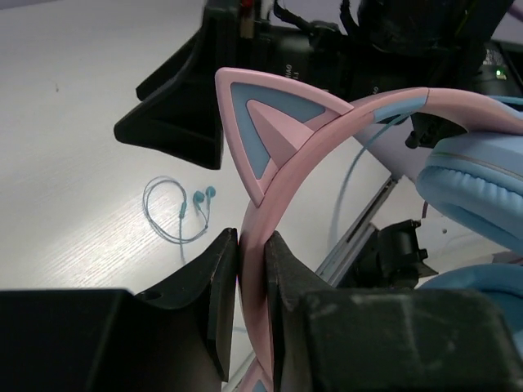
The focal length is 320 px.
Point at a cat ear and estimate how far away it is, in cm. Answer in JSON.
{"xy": [271, 113], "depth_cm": 12.0}
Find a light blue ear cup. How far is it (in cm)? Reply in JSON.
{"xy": [471, 177], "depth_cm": 13.7}
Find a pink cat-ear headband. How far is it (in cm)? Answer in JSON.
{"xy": [283, 124], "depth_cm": 12.1}
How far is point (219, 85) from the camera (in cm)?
11.7
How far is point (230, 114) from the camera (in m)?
0.119
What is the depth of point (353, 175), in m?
0.686
